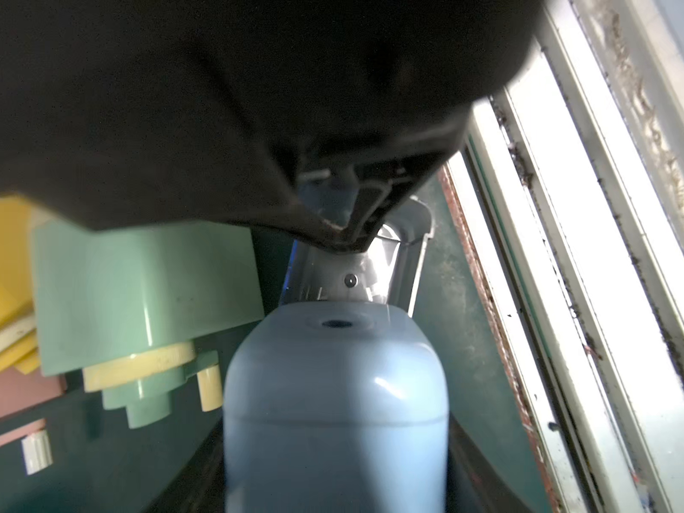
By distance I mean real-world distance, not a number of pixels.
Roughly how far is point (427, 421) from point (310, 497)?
1.22 inches

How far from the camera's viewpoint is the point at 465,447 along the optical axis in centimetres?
7.8

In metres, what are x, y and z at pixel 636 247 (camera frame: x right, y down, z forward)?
(0.129, -0.004, 0.125)

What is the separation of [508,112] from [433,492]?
14.9 cm

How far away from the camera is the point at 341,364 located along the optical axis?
6.7 cm

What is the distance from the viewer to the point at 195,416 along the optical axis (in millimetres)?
169

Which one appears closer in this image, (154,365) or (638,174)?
(154,365)

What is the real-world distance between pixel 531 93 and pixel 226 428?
175 millimetres

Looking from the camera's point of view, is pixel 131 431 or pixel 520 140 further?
pixel 131 431

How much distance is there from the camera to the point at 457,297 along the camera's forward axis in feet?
0.458

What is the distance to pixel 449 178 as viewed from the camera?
14.2 cm

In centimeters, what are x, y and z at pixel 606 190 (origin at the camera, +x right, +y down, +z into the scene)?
(11.9, -2.8, 12.8)

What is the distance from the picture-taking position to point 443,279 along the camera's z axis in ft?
0.463

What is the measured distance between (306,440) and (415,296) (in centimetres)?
8.4

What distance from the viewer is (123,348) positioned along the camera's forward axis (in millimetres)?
90

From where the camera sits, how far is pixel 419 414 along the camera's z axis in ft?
0.218

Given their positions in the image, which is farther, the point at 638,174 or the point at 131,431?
the point at 131,431
